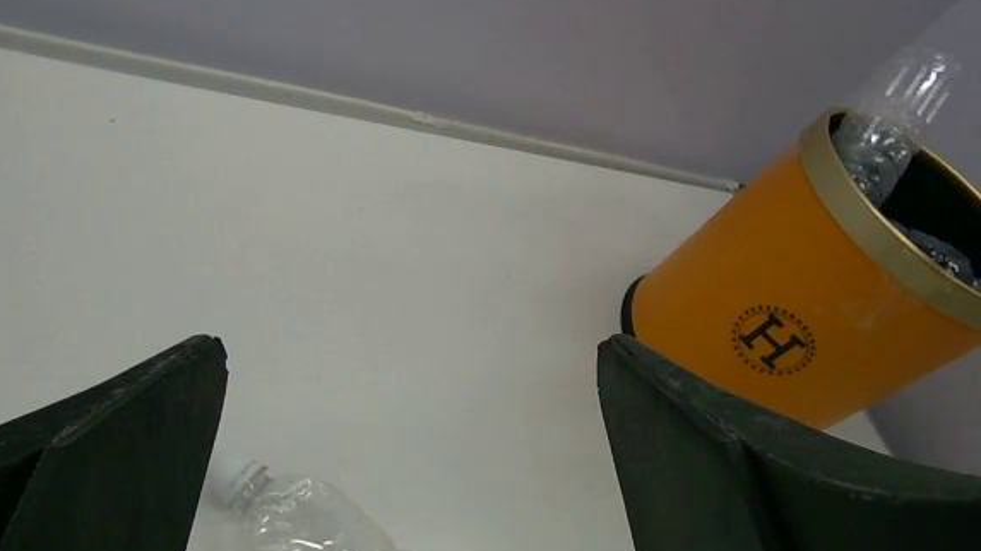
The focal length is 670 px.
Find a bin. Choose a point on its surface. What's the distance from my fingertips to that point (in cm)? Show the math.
Where the fingertips would meet: at (411, 344), depth ≈ 14.9 cm
Bin: at (800, 303), depth ≈ 53.1 cm
Ahead = object depth - fingertip depth = 53.1 - 14.9 = 38.2 cm
Right of the fingertips ≈ 29.5 cm
Down from the fingertips ≈ 0.9 cm
Distance = √(ahead² + right² + down²) = √(38.2² + 29.5² + 0.9²) = 48.3 cm
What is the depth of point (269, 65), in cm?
68.6
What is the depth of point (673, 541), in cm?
10.5
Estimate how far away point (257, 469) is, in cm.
43.7
